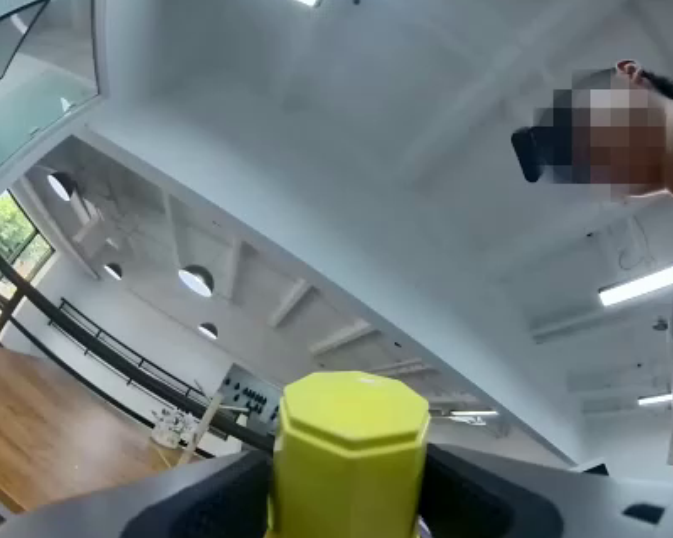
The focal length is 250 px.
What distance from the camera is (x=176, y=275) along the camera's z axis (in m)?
6.587

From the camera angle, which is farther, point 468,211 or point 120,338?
point 120,338

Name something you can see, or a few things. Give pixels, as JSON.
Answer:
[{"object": "yellow cup", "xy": [346, 491]}]

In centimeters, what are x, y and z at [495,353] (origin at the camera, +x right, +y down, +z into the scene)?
(177.1, 87.8, 243.2)

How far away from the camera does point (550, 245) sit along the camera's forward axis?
237.1 cm

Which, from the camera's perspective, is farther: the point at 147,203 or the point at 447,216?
the point at 147,203

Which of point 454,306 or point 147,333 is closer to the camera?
point 454,306

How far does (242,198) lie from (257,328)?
610.4 cm

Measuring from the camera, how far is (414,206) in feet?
9.150

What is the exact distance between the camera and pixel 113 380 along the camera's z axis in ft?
15.503

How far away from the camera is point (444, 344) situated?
2.133m

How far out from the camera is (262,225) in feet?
6.128

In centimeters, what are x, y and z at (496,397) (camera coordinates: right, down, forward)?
(170.8, 128.9, 217.5)

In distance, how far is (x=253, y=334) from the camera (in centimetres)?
720.2

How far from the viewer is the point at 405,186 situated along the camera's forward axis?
2844 millimetres

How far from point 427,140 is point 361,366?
5.834 meters

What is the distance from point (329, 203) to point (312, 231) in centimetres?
39.5

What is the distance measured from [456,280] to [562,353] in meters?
2.436
